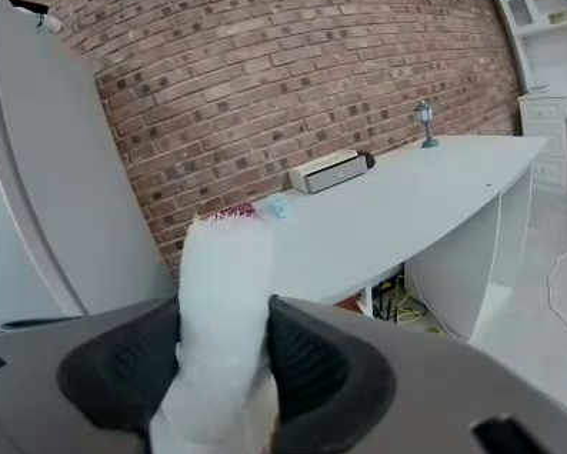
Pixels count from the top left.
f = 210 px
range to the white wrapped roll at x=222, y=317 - 3.2 inches
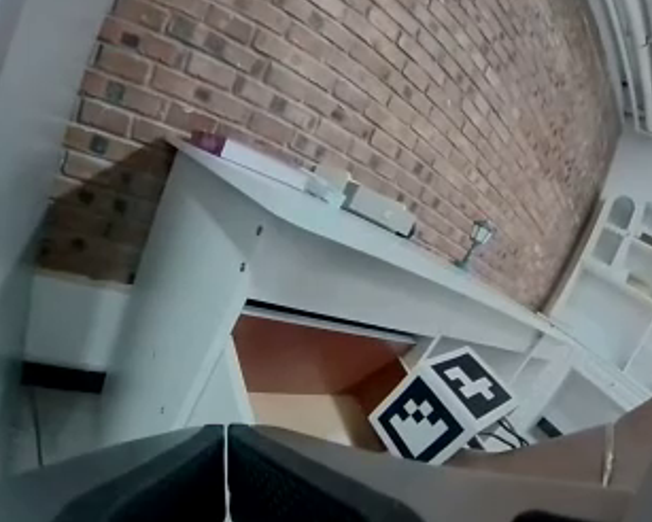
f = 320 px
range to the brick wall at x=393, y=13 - 31.9 inches
